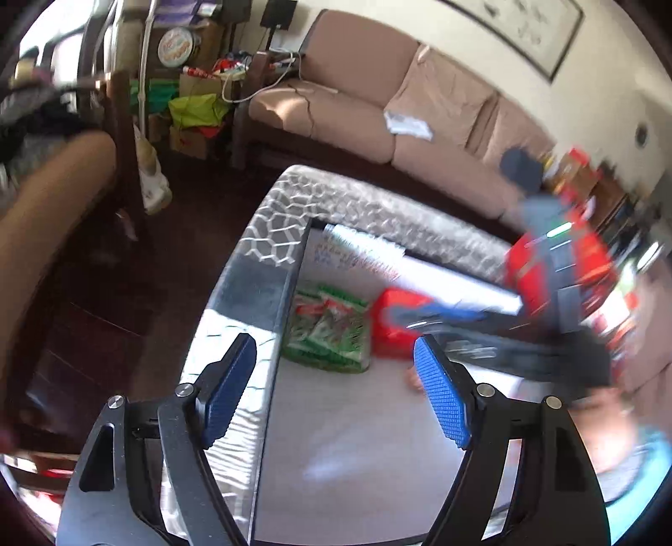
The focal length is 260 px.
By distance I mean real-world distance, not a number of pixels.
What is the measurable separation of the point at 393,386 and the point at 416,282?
0.132 meters

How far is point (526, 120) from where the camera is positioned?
1.119 metres

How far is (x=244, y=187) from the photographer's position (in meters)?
1.044

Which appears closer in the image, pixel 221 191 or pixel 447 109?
pixel 221 191

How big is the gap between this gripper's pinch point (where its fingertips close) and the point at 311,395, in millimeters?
160

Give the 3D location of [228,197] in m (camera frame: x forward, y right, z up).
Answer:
(0.983, -0.440, 0.301)

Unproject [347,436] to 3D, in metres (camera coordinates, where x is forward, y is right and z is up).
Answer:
(0.235, 0.014, -0.177)

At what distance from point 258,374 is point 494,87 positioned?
79.80 inches

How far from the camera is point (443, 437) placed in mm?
260

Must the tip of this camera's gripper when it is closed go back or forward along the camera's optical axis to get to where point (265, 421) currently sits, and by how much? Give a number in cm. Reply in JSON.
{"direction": "forward", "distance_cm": 8.6}

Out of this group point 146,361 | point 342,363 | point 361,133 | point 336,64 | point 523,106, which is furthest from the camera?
point 523,106

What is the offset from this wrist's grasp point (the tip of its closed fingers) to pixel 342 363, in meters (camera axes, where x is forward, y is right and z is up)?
(0.132, 0.008, -0.065)

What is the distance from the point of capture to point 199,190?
0.957 m

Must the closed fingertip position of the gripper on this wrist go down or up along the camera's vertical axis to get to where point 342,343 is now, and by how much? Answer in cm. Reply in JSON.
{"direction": "down", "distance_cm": 4.5}

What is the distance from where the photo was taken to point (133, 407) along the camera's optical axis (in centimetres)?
6.0

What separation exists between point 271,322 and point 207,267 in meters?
0.590

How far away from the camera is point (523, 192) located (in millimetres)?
1274

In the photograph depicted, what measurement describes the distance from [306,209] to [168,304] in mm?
535

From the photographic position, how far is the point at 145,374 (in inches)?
20.22

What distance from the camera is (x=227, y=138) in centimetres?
102.5

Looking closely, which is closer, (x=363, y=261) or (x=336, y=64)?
(x=363, y=261)

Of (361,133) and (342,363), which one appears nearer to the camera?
(342,363)

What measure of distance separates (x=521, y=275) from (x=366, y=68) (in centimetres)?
128.6

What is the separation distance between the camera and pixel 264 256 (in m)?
0.348

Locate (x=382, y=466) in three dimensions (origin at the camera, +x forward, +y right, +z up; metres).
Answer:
(0.221, 0.053, -0.216)

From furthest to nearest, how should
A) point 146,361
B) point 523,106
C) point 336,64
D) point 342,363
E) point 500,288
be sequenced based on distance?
point 523,106 > point 336,64 > point 146,361 > point 500,288 > point 342,363

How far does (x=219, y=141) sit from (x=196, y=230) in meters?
0.489
